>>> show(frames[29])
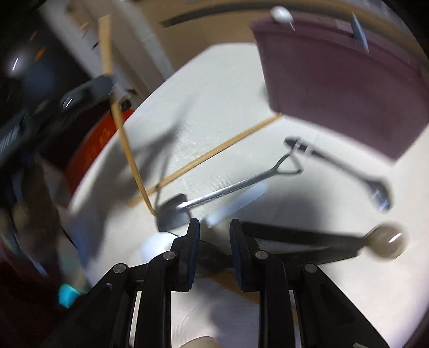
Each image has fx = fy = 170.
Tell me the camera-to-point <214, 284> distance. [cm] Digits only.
10.6
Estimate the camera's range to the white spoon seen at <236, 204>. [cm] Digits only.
12.8
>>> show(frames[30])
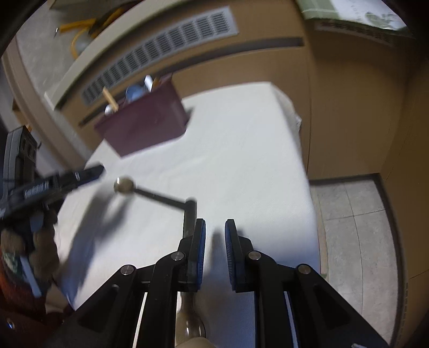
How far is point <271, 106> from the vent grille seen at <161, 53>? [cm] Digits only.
31.5
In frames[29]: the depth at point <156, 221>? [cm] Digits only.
14.4
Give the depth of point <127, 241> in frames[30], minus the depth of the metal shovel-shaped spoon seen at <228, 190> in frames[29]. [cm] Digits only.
4.3
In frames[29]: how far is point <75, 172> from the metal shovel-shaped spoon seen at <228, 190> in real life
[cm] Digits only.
157.6
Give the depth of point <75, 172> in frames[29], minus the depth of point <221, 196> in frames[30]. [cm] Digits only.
91.2
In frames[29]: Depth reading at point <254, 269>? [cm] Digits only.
7.1
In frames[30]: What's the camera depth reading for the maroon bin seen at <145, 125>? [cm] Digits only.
26.6
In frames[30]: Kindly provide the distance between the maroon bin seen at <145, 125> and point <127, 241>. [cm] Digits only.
19.7
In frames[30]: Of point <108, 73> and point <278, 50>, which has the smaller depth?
point <278, 50>
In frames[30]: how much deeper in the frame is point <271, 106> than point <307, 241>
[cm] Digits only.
14.2
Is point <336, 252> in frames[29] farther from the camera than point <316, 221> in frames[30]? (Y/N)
N
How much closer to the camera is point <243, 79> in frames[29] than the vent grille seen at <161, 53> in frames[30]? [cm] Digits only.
11.6
